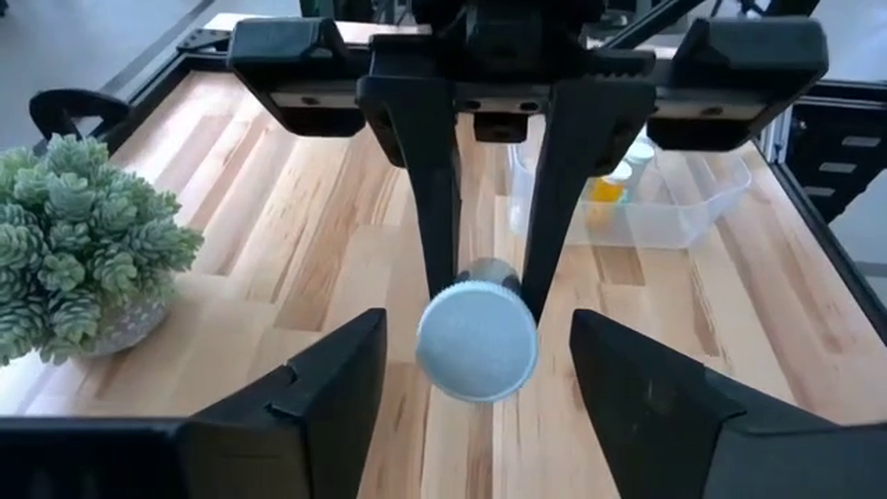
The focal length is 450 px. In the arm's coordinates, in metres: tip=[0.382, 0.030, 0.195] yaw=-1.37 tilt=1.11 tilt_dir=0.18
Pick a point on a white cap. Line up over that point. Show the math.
White cap: pixel (477, 340)
Spot straight below the gripper: (487, 331)
Offset right in the image ≈ -0.003 m
Offset up in the image ≈ -0.006 m
Image right, in the arm's axes = (cos(yaw), sin(yaw)) = (cos(-1.37), sin(-1.37)) = (0.199, -0.980)
Image up, in the arm's axes = (-sin(yaw), cos(yaw)) = (0.980, 0.199)
Move = offset right × image right + offset up × image up = -0.003 × (0.199, -0.980) + (-0.006) × (0.980, 0.199) = (-0.006, 0.002) m
Target = tip + move = (0.382, 0.030) + (-0.006, 0.002) = (0.376, 0.032) m
Distance to move = √((-0.006)² + 0.002²) = 0.006 m
Lined up before moving (within 0.02 m)? 0.006 < 0.02, so yes
